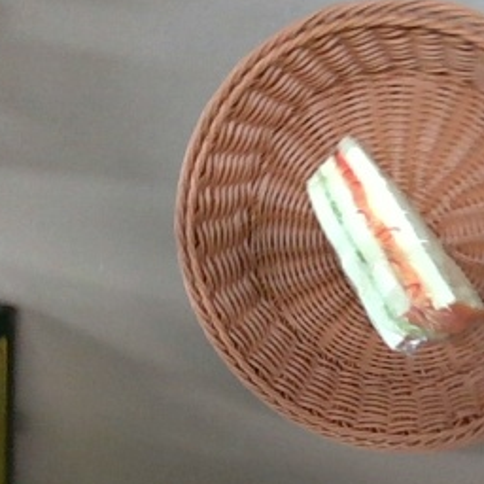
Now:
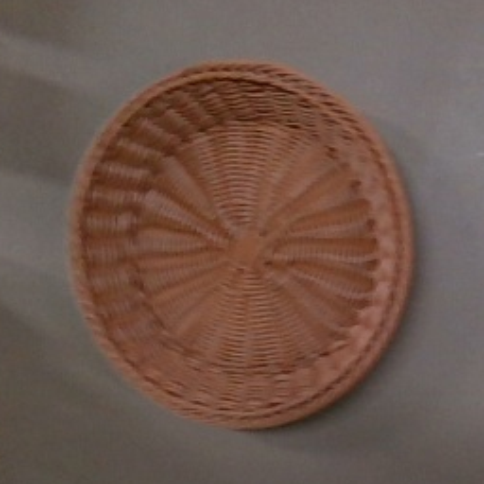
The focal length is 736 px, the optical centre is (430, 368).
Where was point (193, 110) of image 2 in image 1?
[312, 71]
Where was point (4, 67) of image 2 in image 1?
[37, 40]
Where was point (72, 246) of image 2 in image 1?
[187, 267]
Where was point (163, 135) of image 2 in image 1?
[274, 107]
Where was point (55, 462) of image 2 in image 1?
out of view
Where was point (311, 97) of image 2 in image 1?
[476, 38]
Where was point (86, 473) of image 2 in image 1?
out of view
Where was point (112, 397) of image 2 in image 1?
[250, 425]
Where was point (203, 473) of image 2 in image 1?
out of view
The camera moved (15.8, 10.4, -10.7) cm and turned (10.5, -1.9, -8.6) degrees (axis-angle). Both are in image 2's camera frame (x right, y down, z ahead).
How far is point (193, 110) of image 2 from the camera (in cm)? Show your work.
Same point in image 1: (312, 71)
Lens distortion: small
With the camera's turn undone = (312, 71) rotated by (-10.5, 1.9, 8.6) degrees = (376, 208)
Disparity in x = 376 − 193 = 183 px
Pixels from centre = 376 − 430 = -54 px
Depth = (focal length × move right − pixels from centre × move ahead) ÷ disparity = (736 × 15.8 − (-54) × (-10.7)) ÷ 183 = (11628.8 − 577.8) ÷ 183 = 11051 ÷ 183 = 60.4 cm
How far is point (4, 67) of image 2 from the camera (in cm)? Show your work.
Same point in image 1: (37, 40)
Lens distortion: small
With the camera's turn undone = (37, 40) rotated by (-10.5, 1.9, 8.6) degrees = (132, 147)
Disparity in x = 132 − 4 = 128 px
Pixels from centre = 132 − 430 = -298 px
Depth = (focal length × move right − pixels from centre × move ahead) ÷ disparity = (736 × 15.8 − (-298) × (-10.7)) ÷ 128 = (11628.8 − 3188.6) ÷ 128 = 8440.2 ÷ 128 = 65.9 cm
